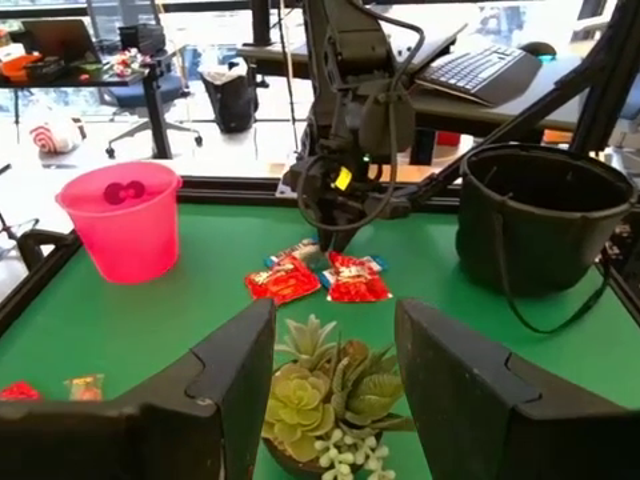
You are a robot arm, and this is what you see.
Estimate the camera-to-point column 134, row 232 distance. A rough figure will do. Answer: Approx. 497 mm.
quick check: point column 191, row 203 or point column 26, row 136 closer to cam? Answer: Point column 191, row 203.
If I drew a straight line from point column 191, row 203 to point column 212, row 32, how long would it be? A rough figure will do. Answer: Approx. 2912 mm.
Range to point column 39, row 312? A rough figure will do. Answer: Approx. 496 mm.
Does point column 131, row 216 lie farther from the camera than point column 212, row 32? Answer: No.
